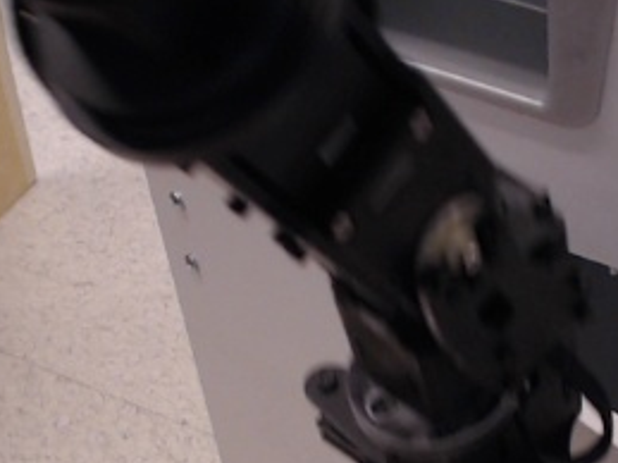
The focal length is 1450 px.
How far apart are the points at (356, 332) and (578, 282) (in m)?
0.05
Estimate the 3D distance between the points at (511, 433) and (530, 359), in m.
0.04
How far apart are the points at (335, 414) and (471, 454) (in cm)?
6.0
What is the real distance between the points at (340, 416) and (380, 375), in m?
0.06
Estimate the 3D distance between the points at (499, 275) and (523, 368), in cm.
3.6
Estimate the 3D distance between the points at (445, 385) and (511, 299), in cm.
2.8
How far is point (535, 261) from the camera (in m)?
0.30
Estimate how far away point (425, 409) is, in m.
0.31
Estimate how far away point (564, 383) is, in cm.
35.6
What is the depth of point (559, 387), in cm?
35.5
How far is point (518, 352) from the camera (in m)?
0.30
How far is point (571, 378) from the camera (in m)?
0.36
